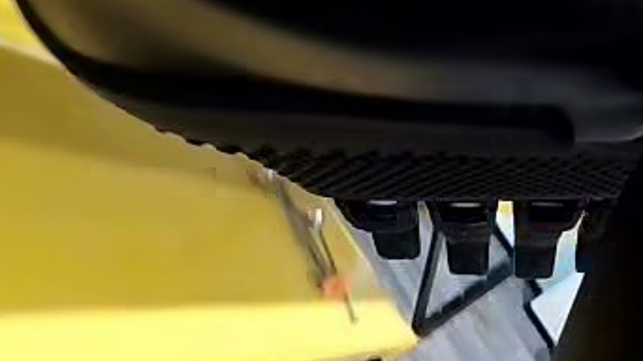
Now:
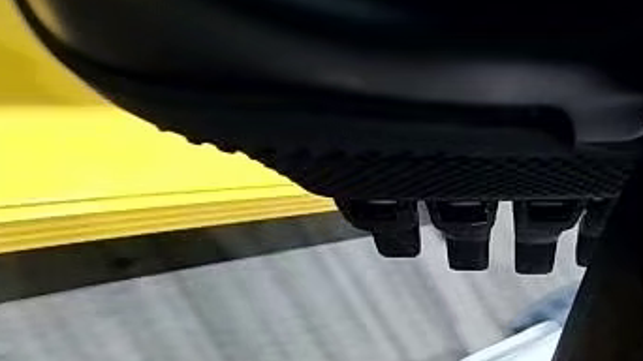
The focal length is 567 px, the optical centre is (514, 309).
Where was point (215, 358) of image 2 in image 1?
out of view
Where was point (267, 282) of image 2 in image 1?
out of view
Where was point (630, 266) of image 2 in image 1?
on the gripper
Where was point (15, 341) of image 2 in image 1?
out of view
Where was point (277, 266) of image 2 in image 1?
out of view
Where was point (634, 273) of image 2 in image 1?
on the gripper
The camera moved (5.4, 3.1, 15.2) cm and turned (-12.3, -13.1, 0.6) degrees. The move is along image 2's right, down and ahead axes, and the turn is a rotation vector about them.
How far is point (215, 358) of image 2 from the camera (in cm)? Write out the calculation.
Same point in image 1: out of view, so can't triangulate
Depth by eye ≈ 60.8 cm
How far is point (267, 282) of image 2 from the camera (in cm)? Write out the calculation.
Same point in image 1: out of view, so can't triangulate
Depth by eye ≈ 69.3 cm
